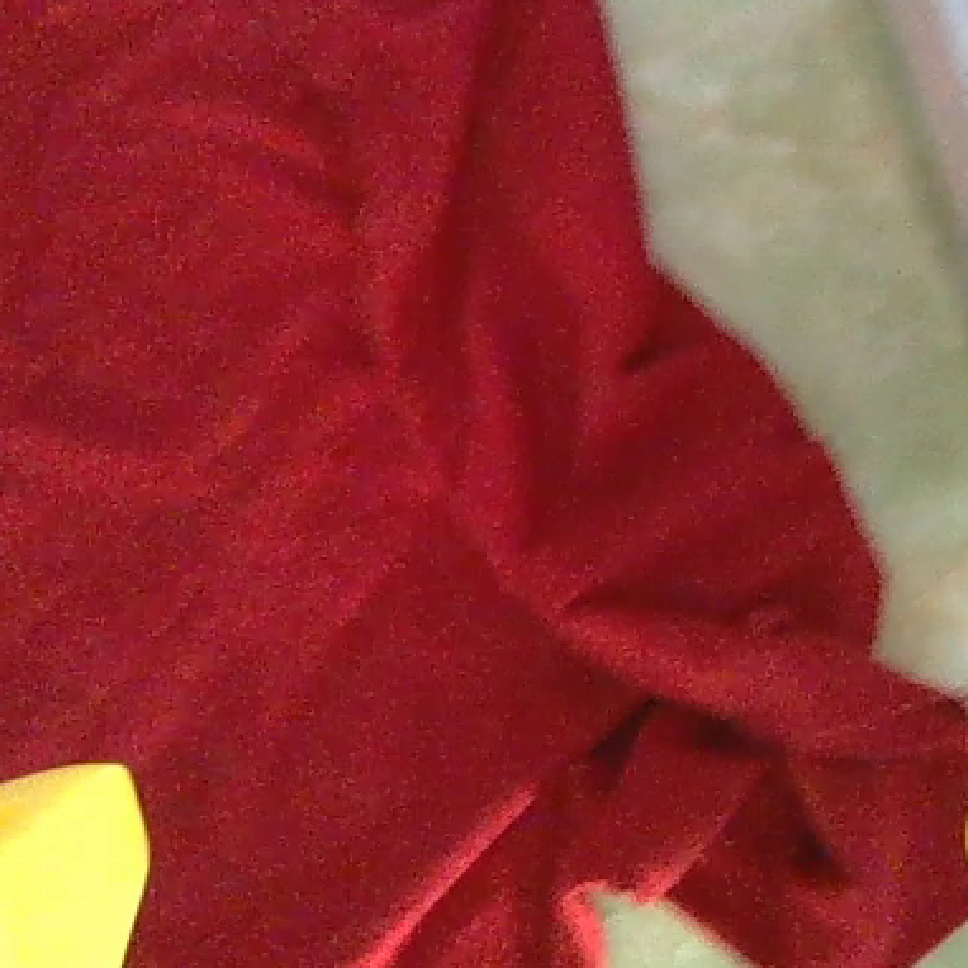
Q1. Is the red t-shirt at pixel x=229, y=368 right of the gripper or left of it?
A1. left

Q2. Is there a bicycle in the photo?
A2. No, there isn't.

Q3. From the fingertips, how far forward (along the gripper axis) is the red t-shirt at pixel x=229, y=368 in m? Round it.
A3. 0.25

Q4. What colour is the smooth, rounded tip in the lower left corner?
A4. It is bright yellow.

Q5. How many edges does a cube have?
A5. A cube has twelve edges.

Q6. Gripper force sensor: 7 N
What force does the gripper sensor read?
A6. The gripper force sensor reads 7 N.

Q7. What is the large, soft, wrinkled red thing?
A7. A piece of cloth, perhaps a garment

